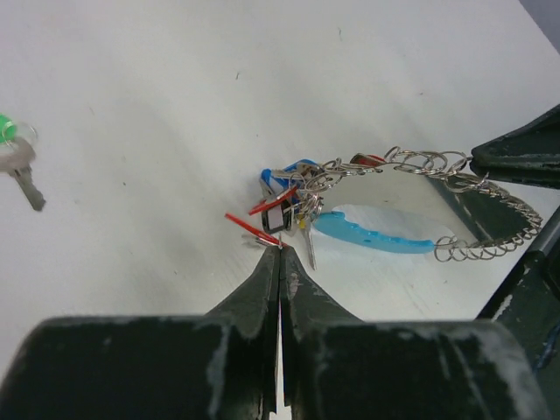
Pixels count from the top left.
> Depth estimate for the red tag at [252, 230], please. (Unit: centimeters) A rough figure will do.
Approximately 26 cm.
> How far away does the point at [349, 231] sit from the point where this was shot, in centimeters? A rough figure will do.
Looks like 26 cm.
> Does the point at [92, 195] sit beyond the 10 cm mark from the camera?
Yes
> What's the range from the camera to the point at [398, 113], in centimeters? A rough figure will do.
It's about 36 cm away.
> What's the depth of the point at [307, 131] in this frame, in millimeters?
It's about 310 mm away.
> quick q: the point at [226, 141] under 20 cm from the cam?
No
